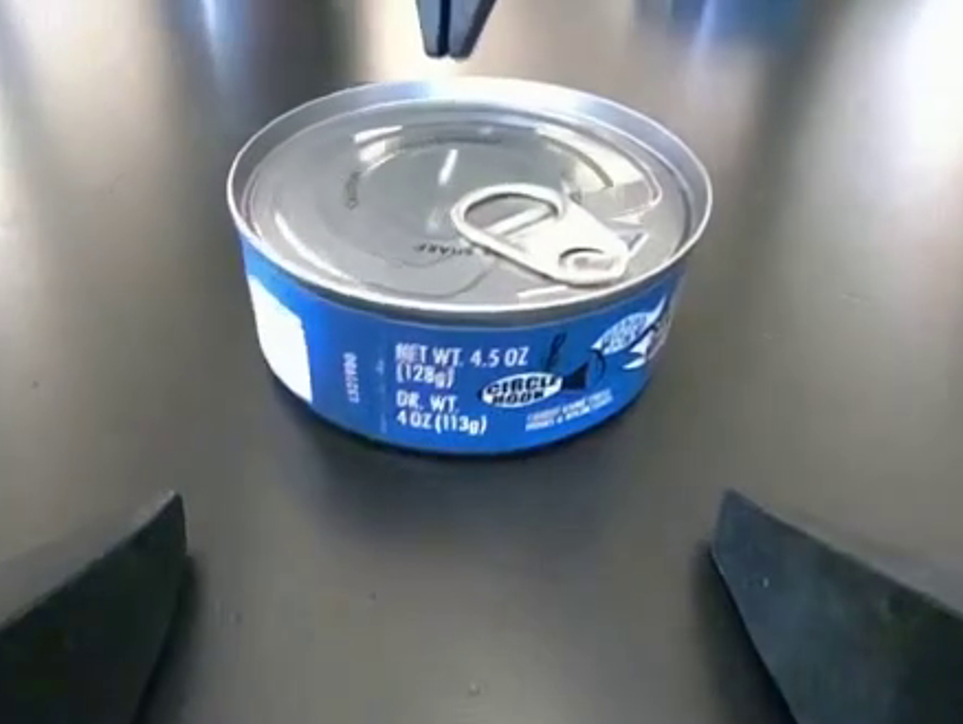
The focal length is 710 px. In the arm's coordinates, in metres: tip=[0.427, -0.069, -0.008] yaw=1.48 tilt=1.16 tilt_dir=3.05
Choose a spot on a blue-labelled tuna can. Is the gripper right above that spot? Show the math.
Blue-labelled tuna can: pixel (467, 271)
Spot straight below the gripper: (454, 543)
Offset right in the image ≈ 0.002 m
Offset up in the image ≈ 0.028 m
Image right, in the arm's axes = (cos(yaw), sin(yaw)) = (cos(1.48), sin(1.48)) = (0.091, 0.996)
Image up, in the arm's axes = (-sin(yaw), cos(yaw)) = (-0.996, 0.091)
Move = offset right × image right + offset up × image up = 0.002 × (0.091, 0.996) + 0.028 × (-0.996, 0.091) = (-0.028, 0.005) m
New position = tip + move = (0.427, -0.069) + (-0.028, 0.005) = (0.399, -0.064) m
Length of the move = √((-0.028)² + 0.005²) = 0.028 m
Lined up (within 0.02 m)? 0.028 ≥ 0.02, so no
